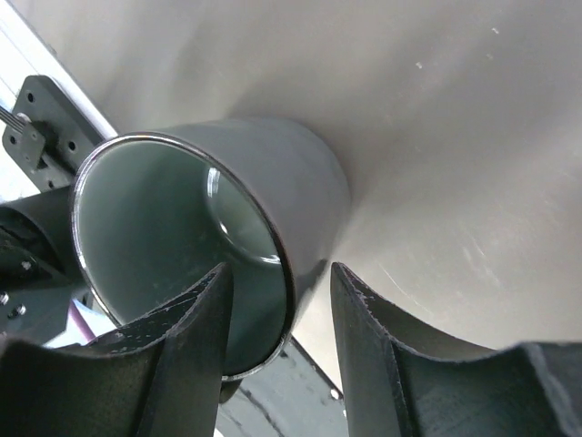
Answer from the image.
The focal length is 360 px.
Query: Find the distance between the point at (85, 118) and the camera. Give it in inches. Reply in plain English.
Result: I'd estimate 8.9 inches.
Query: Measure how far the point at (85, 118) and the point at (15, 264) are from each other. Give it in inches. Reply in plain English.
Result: roughly 4.5 inches
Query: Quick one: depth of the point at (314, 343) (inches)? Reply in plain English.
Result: Maybe 8.6 inches.
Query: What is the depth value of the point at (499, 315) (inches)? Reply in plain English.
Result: Close to 6.6 inches.
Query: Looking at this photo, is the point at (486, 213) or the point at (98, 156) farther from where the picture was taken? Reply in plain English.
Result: the point at (486, 213)
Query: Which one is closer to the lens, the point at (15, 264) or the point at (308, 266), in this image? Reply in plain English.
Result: Closer: the point at (308, 266)
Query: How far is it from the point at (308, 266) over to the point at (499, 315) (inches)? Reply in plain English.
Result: Roughly 4.4 inches.
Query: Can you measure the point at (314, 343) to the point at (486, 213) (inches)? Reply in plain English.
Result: Approximately 4.9 inches.
